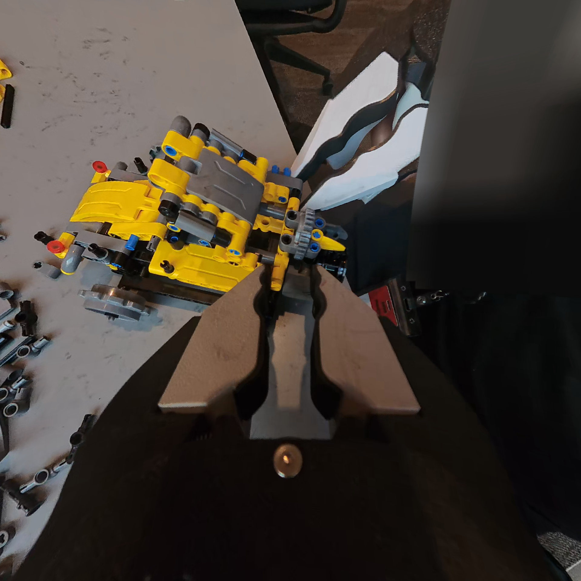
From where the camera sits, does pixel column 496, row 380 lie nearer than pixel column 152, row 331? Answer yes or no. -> no
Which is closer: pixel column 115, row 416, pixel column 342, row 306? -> pixel column 115, row 416
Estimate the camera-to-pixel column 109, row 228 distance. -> 135mm
